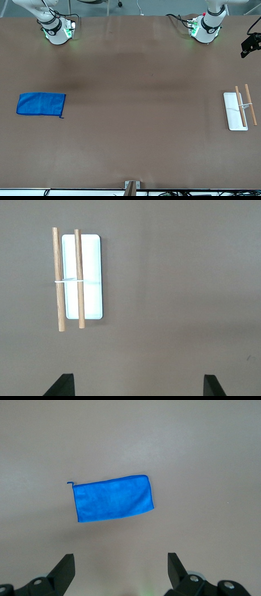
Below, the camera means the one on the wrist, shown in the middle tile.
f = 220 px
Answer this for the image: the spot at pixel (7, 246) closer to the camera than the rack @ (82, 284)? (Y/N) N
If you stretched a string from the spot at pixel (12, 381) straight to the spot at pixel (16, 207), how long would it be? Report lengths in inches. roughly 20.5in
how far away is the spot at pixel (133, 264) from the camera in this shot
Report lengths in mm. About 639mm.
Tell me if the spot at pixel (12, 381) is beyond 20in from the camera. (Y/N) Y
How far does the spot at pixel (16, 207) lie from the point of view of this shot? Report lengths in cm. 65.2cm, roughly.
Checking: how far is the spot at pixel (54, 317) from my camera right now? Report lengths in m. Somewhere near 0.682m.
